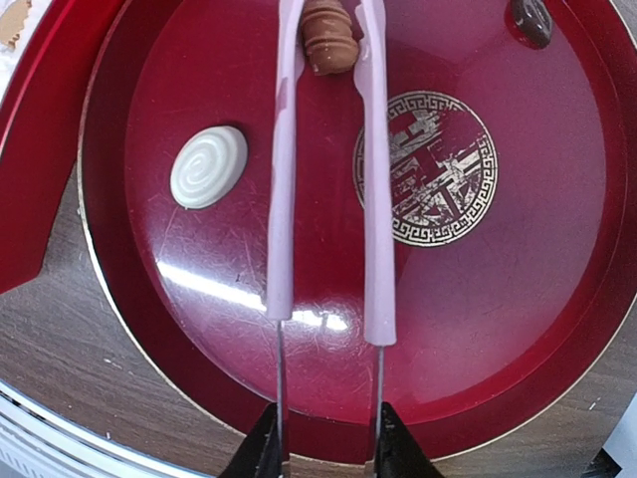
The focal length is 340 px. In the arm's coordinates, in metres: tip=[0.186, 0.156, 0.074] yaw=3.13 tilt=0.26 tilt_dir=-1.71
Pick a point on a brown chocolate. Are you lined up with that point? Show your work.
Brown chocolate: pixel (325, 22)
Spot straight below the gripper: (323, 330)
Gap right in the picture: about 0.003 m
Gap up in the picture: about 0.127 m
Picture right, in the arm's axes = (cos(yaw), sin(yaw)) = (cos(3.13), sin(3.13)) = (-1.000, 0.012)
Picture up, in the arm's axes = (-sin(yaw), cos(yaw)) = (-0.012, -1.000)
Move = gap right * picture right + gap up * picture up = 0.003 * (-1.000, 0.012) + 0.127 * (-0.012, -1.000) = (-0.005, -0.127) m
Goal = tip + move = (0.186, 0.156) + (-0.005, -0.127) = (0.181, 0.029) m
Distance to move = sqrt((-0.005)^2 + (-0.127)^2) = 0.127 m
Lined up (within 0.02 m)? 0.127 >= 0.02, so no
